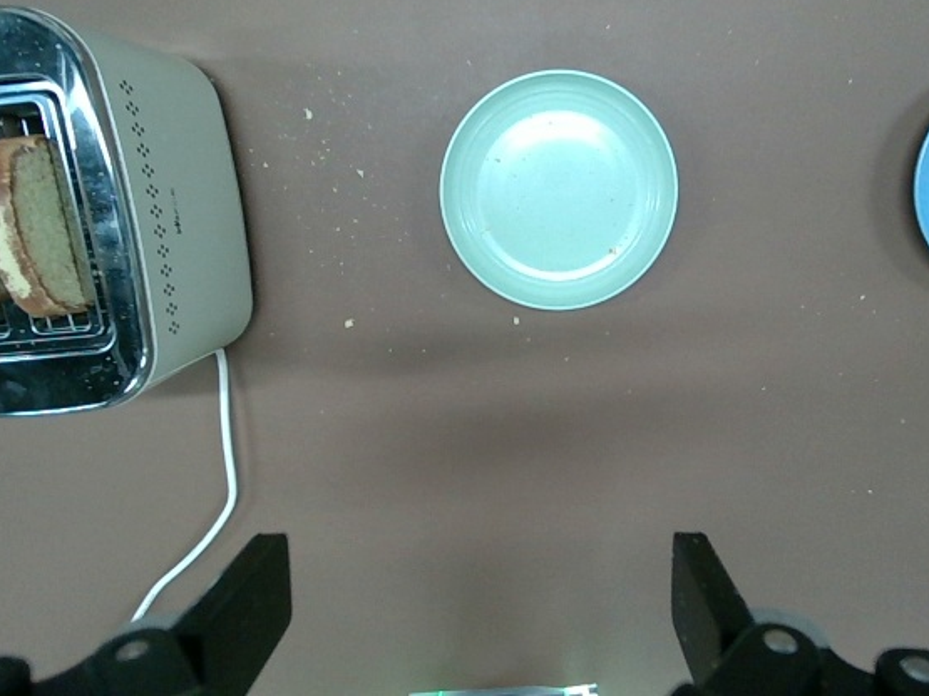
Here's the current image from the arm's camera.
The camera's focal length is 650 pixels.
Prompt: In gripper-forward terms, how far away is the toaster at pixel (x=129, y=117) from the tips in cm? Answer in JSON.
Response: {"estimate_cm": 25.7}

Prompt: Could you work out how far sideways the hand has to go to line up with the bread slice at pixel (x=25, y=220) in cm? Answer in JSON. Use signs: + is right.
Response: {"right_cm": -26.6}

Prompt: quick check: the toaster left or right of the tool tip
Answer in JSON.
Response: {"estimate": "left"}

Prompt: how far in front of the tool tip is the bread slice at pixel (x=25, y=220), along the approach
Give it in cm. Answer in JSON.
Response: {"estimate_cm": 20.0}

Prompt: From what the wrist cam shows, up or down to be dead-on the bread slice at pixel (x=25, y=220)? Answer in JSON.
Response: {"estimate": "up"}

